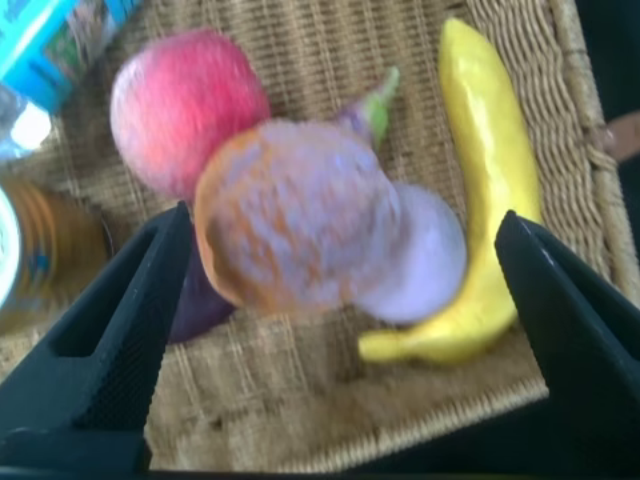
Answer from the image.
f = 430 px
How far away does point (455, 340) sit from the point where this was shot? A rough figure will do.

About 22 centimetres

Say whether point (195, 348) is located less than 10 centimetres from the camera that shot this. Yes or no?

No

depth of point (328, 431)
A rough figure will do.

About 19 centimetres

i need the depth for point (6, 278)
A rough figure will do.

About 13 centimetres

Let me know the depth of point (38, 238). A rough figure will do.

About 13 centimetres

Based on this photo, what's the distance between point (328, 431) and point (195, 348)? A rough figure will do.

About 8 centimetres

